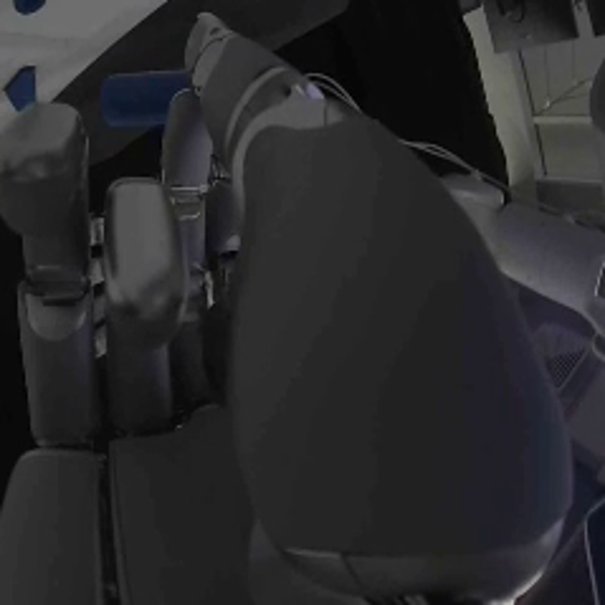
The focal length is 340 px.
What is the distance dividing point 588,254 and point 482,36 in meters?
2.634

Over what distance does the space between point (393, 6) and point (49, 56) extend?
4.543ft

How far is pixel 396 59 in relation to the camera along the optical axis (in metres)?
1.187

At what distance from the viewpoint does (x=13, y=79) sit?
0.451 feet

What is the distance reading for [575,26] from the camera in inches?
33.28

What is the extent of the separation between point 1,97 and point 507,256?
60.8 cm

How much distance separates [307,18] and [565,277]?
20.24 inches

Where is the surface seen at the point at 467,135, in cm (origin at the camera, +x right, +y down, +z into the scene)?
(67.2, -50.5, 120.3)

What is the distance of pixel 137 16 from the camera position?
181mm

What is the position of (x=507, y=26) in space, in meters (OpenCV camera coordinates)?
(0.937, -0.911, 1.128)

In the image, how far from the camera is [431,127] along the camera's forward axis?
1.231 m

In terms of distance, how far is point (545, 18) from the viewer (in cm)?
94.4

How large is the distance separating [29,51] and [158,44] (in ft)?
0.505

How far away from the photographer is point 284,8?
1.192 feet

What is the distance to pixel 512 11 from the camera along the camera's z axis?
1.060 metres

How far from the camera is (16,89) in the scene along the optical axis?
0.457ft

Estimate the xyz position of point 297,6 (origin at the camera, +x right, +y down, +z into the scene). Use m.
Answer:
(-0.003, -0.316, 0.382)
